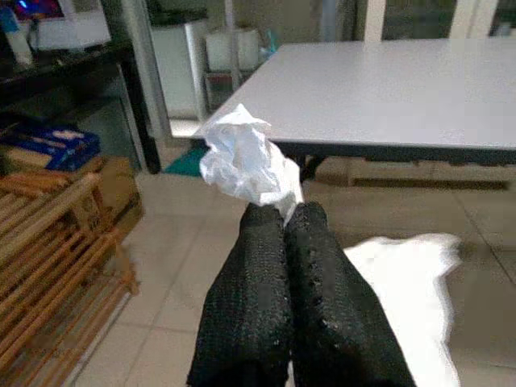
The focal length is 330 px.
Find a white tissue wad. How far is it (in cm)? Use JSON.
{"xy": [247, 167], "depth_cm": 9.0}
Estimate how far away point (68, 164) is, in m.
1.036
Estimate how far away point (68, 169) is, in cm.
104.0
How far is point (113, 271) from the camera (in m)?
1.133
